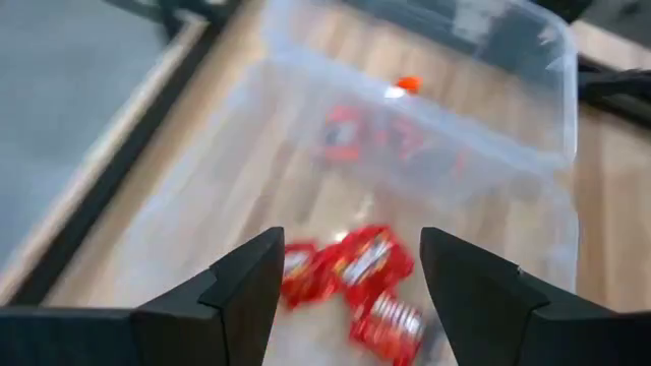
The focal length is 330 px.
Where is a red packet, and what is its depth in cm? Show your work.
Pixel: (388, 328)
Edge pixels: (363, 310), (419, 346)
Apparent span = sqrt((419 - 363)^2 + (346 - 310)^2) = 67 px
Real span: about 6.1 cm
Depth = focal length * real span / apparent span = 330 * 6.1 / 67 = 30.0 cm
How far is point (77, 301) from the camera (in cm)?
28.1
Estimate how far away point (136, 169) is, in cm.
33.2
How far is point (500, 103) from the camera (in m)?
0.47
